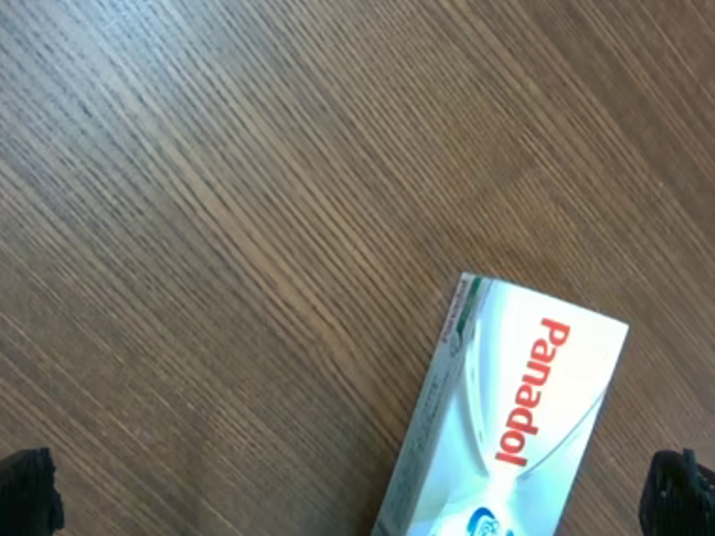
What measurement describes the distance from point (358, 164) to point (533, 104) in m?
0.065

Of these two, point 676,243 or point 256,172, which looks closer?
point 256,172

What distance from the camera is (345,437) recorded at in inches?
8.12

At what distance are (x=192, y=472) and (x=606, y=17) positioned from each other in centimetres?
20.9

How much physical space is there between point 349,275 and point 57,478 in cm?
11.2

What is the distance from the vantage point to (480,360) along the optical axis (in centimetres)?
18.8

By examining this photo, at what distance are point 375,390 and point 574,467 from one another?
0.069 meters

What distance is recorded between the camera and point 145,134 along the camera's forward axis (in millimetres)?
187

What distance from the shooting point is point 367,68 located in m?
0.198

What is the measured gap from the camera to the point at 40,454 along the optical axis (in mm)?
92

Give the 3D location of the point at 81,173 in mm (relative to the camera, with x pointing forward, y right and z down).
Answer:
(184, -84, -29)

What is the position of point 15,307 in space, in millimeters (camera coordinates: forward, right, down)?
(184, -104, 12)

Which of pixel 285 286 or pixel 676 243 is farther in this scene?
pixel 676 243

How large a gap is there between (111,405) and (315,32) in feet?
0.440

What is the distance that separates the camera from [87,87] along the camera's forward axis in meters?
0.183

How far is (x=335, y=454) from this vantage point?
206 mm

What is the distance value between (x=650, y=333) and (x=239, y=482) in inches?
6.12

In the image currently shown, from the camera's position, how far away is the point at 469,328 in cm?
19.1

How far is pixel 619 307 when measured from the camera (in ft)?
0.727

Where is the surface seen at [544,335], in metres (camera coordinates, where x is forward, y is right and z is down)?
(0.191, 0.058, 0.021)
